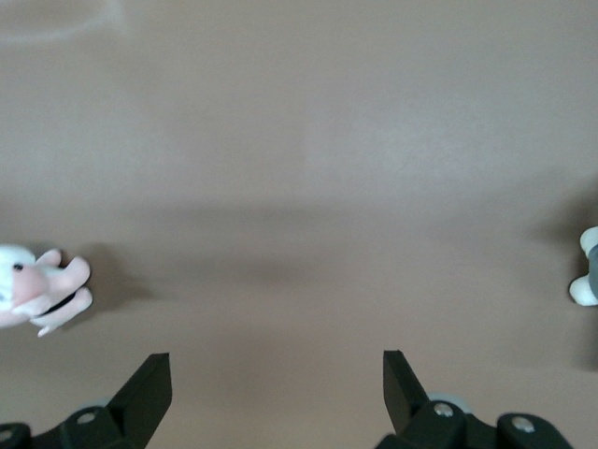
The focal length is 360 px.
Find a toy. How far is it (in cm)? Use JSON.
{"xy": [35, 287], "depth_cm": 50.8}
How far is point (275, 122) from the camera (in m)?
0.543
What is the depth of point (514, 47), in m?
0.485
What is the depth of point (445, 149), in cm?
51.5
